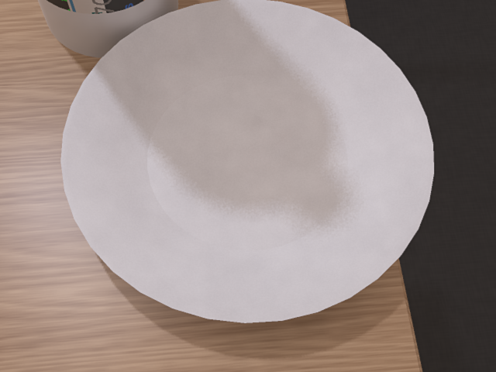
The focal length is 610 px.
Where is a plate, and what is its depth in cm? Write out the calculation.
Pixel: (247, 160)
Opposite edges: (60, 161), (433, 161)
Size in the image = 433 - 60 = 373 px
True size ~ 20.1 cm
Depth = focal length * true size / size in the image = 610 * 20.1 / 373 = 32.9 cm
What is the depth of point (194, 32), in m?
0.373
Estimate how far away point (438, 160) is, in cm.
132.6
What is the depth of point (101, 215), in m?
0.316
